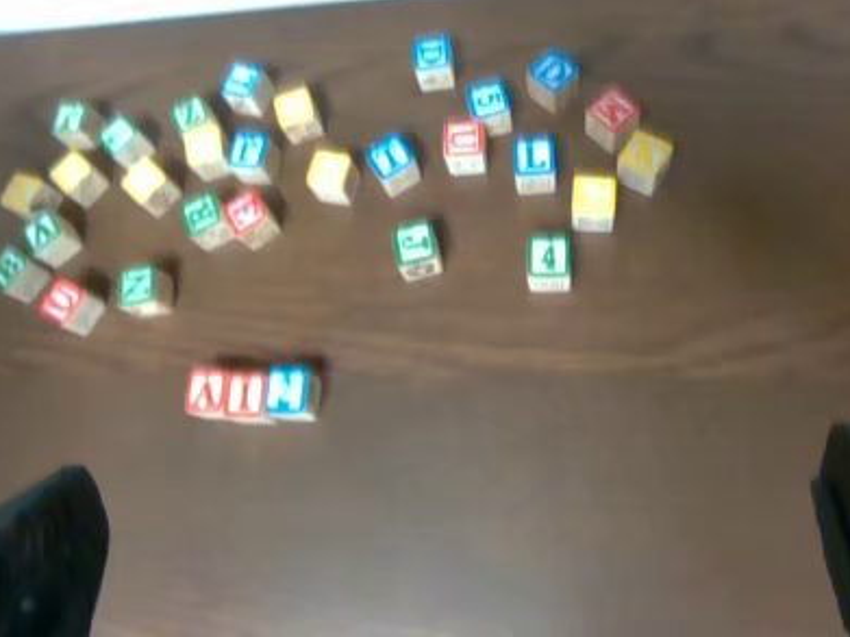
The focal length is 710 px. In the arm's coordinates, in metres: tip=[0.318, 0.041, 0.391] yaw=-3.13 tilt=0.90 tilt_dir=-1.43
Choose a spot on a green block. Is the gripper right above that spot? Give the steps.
Green block: at (416, 244)
Going straight down, the gripper lands at: (536, 570)
Error right in the picture: about -0.075 m
Error up in the picture: about 0.217 m
Picture right, in the arm's axes = (cos(yaw), sin(yaw)) = (cos(-3.13), sin(-3.13)) = (-1.000, -0.012)
Picture up, in the arm's axes = (-sin(yaw), cos(yaw)) = (0.012, -1.000)
Move = error right * picture right + error up * picture up = -0.075 * (-1.000, -0.012) + 0.217 * (0.012, -1.000) = (0.078, -0.216) m
Goal = tip + move = (0.318, 0.041) + (0.078, -0.216) = (0.396, -0.175) m
Length of the move = sqrt(0.078^2 + (-0.216)^2) = 0.230 m
Lined up (within 0.02 m)? 0.230 >= 0.02, so no
